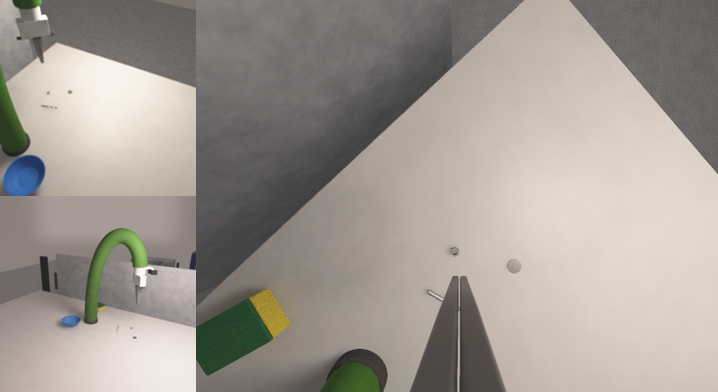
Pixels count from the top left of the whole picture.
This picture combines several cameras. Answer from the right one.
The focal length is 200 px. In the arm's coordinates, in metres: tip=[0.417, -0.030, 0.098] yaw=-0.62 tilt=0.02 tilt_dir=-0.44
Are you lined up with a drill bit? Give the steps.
Drill bit: at (437, 296)
Going straight down, the gripper lands at: (457, 236)
Offset right in the picture ≈ -0.032 m
Offset up in the picture ≈ -0.095 m
Picture right, in the arm's axes = (cos(yaw), sin(yaw)) = (cos(-0.62), sin(-0.62)) = (0.814, -0.581)
Picture up, in the arm's axes = (-sin(yaw), cos(yaw)) = (0.581, 0.814)
Move = offset right × picture right + offset up × picture up = -0.032 × (0.814, -0.581) + (-0.095) × (0.581, 0.814) = (-0.081, -0.059) m
Goal = tip + move = (0.417, -0.030) + (-0.081, -0.059) = (0.336, -0.089) m
Distance to move = √((-0.081)² + (-0.059)²) = 0.100 m
Lined up (within 0.02 m)? 0.100 ≥ 0.02, so no
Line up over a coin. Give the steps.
Coin: at (514, 266)
Going straight down, the gripper lands at: (457, 236)
Offset right in the picture ≈ 0.092 m
Offset up in the picture ≈ -0.048 m
Picture right, in the arm's axes = (cos(yaw), sin(yaw)) = (cos(-0.62), sin(-0.62)) = (0.814, -0.581)
Picture up, in the arm's axes = (-sin(yaw), cos(yaw)) = (0.581, 0.814)
Move = offset right × picture right + offset up × picture up = 0.092 × (0.814, -0.581) + (-0.048) × (0.581, 0.814) = (0.047, -0.093) m
Goal = tip + move = (0.417, -0.030) + (0.047, -0.093) = (0.464, -0.123) m
Distance to move = √(0.047² + (-0.093)²) = 0.104 m
Lined up before the move (within 0.02 m)? 0.104 ≥ 0.02, so no
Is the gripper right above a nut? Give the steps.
Nut: at (454, 254)
Going straight down, the gripper lands at: (457, 236)
Offset right in the picture ≈ -0.005 m
Offset up in the picture ≈ -0.028 m
Picture right, in the arm's axes = (cos(yaw), sin(yaw)) = (cos(-0.62), sin(-0.62)) = (0.814, -0.581)
Picture up, in the arm's axes = (-sin(yaw), cos(yaw)) = (0.581, 0.814)
Move = offset right × picture right + offset up × picture up = -0.005 × (0.814, -0.581) + (-0.028) × (0.581, 0.814) = (-0.020, -0.020) m
Goal = tip + move = (0.417, -0.030) + (-0.020, -0.020) = (0.397, -0.050) m
Distance to move = √((-0.020)² + (-0.020)²) = 0.028 m
Lined up (within 0.02 m)? 0.028 ≥ 0.02, so no
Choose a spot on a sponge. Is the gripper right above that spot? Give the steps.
Sponge: at (239, 331)
Going straight down, the gripper lands at: (457, 236)
Offset right in the picture ≈ -0.311 m
Offset up in the picture ≈ -0.131 m
Picture right, in the arm's axes = (cos(yaw), sin(yaw)) = (cos(-0.62), sin(-0.62)) = (0.814, -0.581)
Picture up, in the arm's axes = (-sin(yaw), cos(yaw)) = (0.581, 0.814)
Move = offset right × picture right + offset up × picture up = -0.311 × (0.814, -0.581) + (-0.131) × (0.581, 0.814) = (-0.329, 0.074) m
Goal = tip + move = (0.417, -0.030) + (-0.329, 0.074) = (0.088, 0.044) m
Distance to move = √((-0.329)² + 0.074²) = 0.337 m
Lined up (within 0.02 m)? 0.337 ≥ 0.02, so no
